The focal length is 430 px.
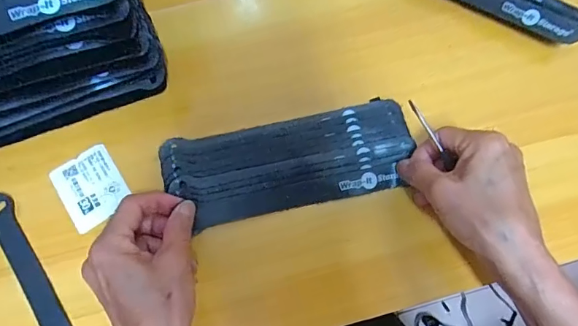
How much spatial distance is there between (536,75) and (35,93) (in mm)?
410

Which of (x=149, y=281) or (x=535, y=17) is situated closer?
(x=149, y=281)

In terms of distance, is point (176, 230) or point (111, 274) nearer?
point (111, 274)

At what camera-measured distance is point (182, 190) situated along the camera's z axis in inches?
13.27

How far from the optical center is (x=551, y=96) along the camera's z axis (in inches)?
14.46

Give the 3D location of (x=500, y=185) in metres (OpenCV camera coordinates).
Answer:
(0.135, 0.014, 0.275)

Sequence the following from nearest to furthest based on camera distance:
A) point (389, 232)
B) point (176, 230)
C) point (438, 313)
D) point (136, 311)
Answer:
point (136, 311) → point (176, 230) → point (389, 232) → point (438, 313)

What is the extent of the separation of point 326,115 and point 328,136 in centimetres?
1.8

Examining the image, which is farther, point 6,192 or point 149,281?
point 6,192

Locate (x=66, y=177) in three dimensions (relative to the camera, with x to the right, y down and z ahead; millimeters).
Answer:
(-181, 12, 351)

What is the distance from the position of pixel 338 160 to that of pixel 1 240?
276 millimetres

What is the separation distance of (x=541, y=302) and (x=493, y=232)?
0.157ft

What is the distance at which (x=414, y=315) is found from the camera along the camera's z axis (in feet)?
2.615

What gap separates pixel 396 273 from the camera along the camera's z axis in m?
0.335

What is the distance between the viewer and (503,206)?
0.877 ft

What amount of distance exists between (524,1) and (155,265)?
0.355 meters

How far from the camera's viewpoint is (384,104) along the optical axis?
360 mm

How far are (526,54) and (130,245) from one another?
13.99 inches

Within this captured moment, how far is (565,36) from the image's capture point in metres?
0.356

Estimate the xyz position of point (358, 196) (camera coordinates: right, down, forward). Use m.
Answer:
(0.055, 0.027, 0.342)

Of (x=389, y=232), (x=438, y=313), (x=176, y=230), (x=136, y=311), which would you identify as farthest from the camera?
(x=438, y=313)

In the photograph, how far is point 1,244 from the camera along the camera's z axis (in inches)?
13.38

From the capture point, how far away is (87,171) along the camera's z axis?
35.3 cm
